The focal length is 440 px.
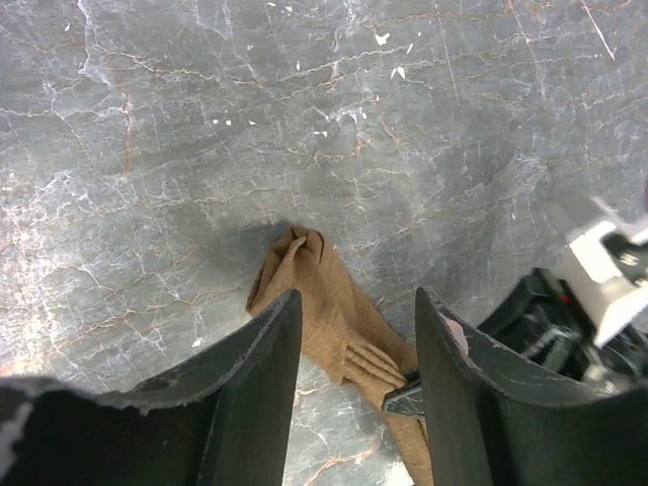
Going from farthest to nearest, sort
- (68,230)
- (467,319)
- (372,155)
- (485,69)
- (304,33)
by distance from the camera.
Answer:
1. (467,319)
2. (485,69)
3. (372,155)
4. (304,33)
5. (68,230)

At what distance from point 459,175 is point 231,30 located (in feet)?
0.620

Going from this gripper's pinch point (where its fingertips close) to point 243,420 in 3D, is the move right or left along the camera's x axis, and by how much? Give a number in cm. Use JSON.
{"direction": "left", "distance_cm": 2.5}

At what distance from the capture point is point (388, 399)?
278 millimetres

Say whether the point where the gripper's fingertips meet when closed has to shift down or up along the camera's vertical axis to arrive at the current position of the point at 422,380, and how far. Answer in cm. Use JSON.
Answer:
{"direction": "down", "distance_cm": 2.1}

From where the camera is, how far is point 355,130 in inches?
11.47

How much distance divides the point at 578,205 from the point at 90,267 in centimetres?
26.2

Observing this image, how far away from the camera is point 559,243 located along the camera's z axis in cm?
39.3

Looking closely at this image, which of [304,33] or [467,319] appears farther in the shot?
[467,319]

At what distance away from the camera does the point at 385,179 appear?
30.6cm

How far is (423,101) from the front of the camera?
1.015ft

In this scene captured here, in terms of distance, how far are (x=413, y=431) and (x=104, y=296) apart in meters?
0.231

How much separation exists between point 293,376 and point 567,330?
0.165 metres

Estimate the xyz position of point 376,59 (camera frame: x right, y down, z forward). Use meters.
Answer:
(0.035, -0.122, 0.289)

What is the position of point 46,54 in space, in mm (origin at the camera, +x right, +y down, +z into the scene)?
(-132, -90, 221)

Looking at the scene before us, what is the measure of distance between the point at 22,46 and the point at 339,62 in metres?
0.165

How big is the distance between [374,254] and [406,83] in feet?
0.401

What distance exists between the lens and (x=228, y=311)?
27.6 centimetres

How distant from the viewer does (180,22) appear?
241mm

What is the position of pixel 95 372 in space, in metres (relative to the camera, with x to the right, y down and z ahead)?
(-0.125, 0.071, 0.251)

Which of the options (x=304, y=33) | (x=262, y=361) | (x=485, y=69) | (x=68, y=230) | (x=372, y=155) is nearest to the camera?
(x=262, y=361)

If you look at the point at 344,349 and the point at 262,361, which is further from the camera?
the point at 344,349

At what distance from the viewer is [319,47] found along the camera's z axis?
0.273m

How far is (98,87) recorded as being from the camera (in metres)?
0.231

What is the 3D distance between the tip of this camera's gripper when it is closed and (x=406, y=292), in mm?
189

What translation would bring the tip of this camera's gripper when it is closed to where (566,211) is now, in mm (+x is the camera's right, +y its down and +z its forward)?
(119, -36, 75)

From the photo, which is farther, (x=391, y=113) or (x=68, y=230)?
(x=391, y=113)
